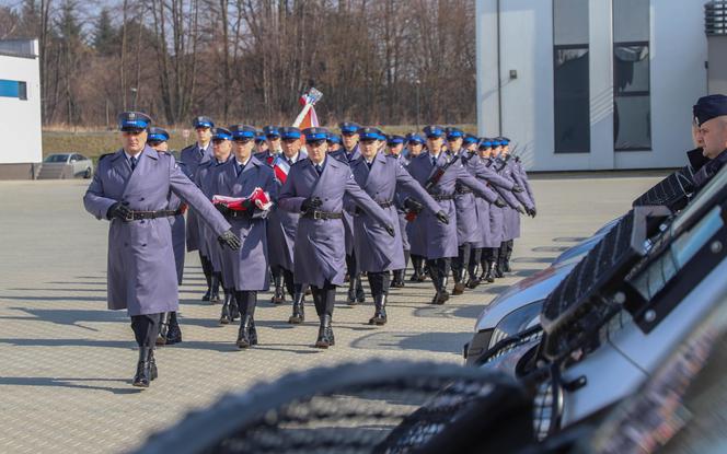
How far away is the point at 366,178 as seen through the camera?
1110 centimetres

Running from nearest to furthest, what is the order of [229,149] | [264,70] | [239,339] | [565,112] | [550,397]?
[550,397] → [239,339] → [229,149] → [565,112] → [264,70]

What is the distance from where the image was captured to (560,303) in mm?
2492

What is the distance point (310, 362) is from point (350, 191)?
1.85m

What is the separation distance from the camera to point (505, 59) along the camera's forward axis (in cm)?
3975

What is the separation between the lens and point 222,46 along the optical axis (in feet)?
247

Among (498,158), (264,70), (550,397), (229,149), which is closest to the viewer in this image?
(550,397)

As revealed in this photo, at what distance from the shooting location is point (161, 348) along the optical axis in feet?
31.0

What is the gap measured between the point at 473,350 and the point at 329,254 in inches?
154

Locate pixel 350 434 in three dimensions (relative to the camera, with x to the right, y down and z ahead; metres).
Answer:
(-0.02, 0.36, 1.91)

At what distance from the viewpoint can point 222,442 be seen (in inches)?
60.9

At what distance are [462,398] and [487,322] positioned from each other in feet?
11.6

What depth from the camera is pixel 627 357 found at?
1984mm

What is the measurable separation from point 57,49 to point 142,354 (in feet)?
248

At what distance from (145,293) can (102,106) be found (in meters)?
73.6

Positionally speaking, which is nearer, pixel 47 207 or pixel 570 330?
pixel 570 330

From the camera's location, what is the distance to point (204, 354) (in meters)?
9.05

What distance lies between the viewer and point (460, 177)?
40.6 feet

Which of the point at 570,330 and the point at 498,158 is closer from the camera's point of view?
the point at 570,330

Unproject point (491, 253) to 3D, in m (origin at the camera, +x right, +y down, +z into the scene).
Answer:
(1.61, 0.33, 13.92)

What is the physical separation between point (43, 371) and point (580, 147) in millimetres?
33280

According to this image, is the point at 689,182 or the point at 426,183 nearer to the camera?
the point at 689,182

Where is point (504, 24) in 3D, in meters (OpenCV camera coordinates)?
(5.07, -7.29, 39.66)
